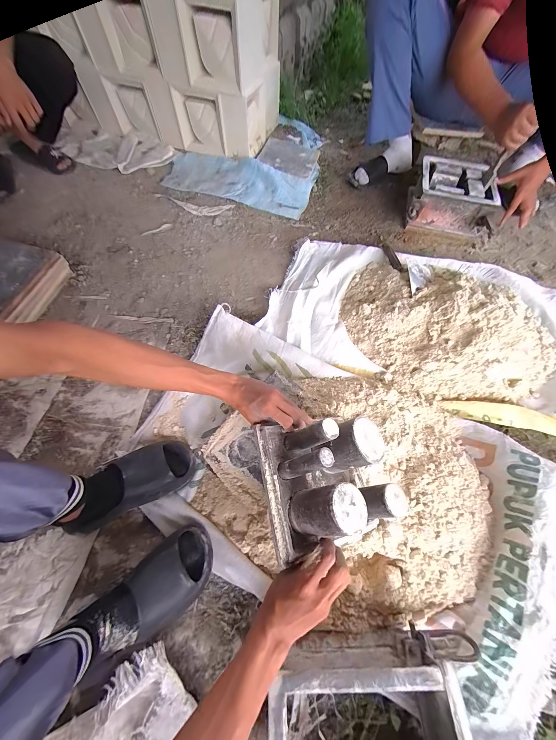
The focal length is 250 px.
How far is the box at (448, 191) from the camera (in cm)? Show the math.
Edge pixels: (408, 191), (503, 206)
Real size: about 34.6 cm
Size in the image = sqrt((503 - 408)^2 + (206 - 191)^2) = 96 px
Distance = focal length * real size / size in the image = 250 * 34.6 / 96 = 90.1 cm
